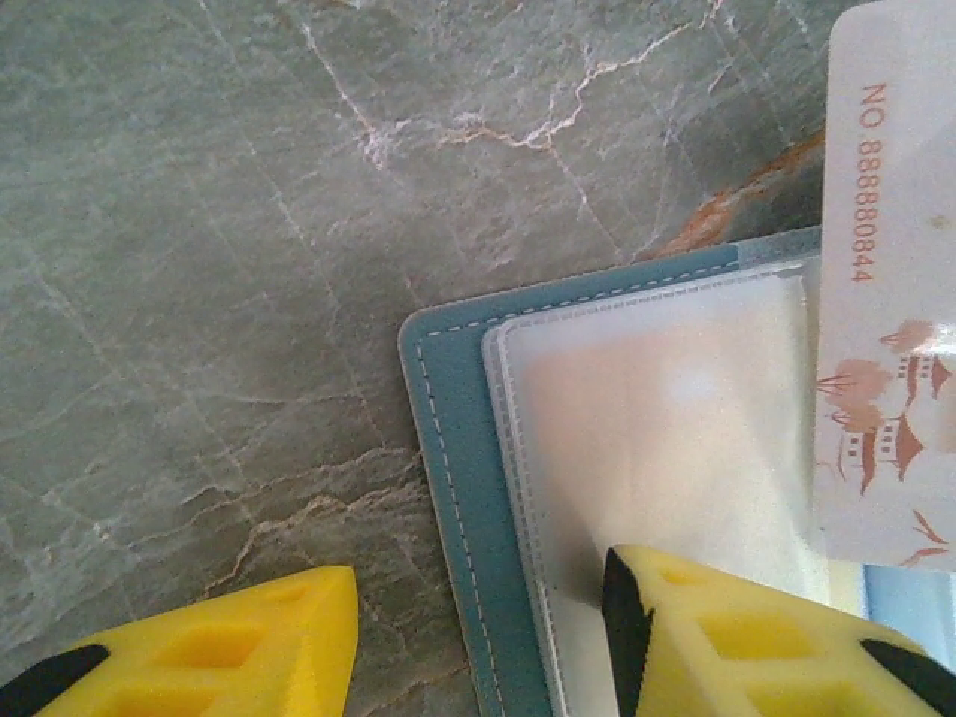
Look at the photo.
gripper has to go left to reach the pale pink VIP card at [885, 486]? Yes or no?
no
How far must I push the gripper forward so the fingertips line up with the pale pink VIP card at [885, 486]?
0.3 in ahead.
